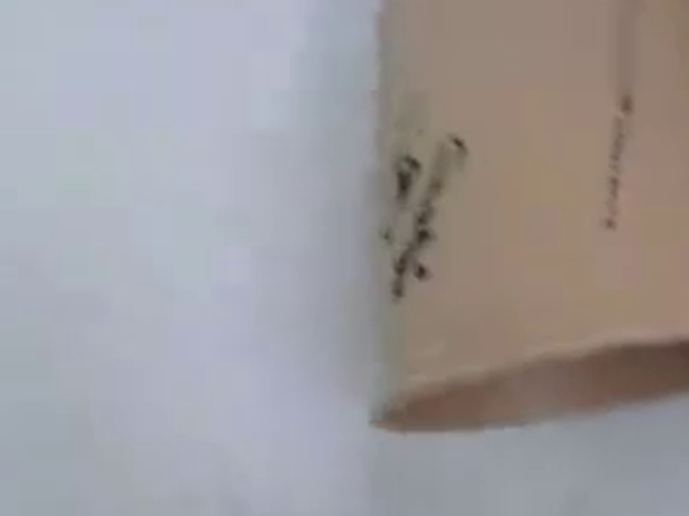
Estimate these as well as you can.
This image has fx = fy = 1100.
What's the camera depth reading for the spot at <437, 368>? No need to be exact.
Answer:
roughly 16cm
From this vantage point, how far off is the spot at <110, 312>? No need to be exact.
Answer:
roughly 26cm
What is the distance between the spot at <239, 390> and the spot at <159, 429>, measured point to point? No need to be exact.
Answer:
roughly 2cm
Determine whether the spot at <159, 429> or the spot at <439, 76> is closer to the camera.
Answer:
the spot at <439, 76>
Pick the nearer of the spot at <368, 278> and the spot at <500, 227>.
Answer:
the spot at <500, 227>
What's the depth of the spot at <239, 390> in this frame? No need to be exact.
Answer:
roughly 24cm
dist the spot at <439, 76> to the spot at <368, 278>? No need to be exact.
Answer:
roughly 7cm
